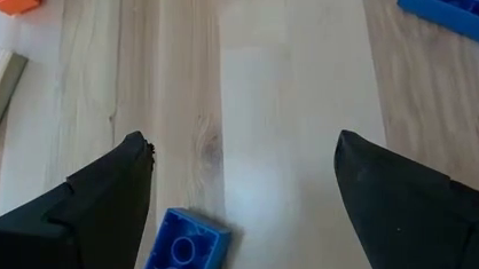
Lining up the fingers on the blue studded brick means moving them 25 millimetres left and 88 millimetres down.
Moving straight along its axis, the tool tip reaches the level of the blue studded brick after 53 millimetres.
